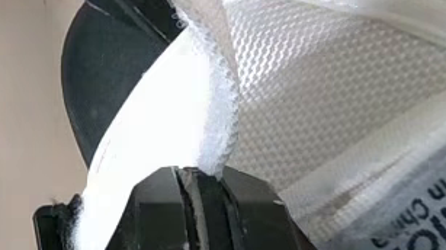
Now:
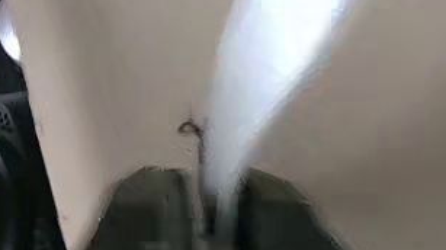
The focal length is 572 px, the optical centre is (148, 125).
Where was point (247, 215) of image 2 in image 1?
on the gripper
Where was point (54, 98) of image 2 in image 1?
out of view
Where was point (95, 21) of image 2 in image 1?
out of view
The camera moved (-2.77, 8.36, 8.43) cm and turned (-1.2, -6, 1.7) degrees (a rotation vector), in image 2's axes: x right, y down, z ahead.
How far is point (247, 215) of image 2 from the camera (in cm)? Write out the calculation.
Same point in image 1: it moves with the camera, so can't triangulate
Depth by eye ≈ 7.5 cm
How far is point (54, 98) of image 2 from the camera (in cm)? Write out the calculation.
Same point in image 1: out of view, so can't triangulate
Depth by eye ≈ 13.5 cm
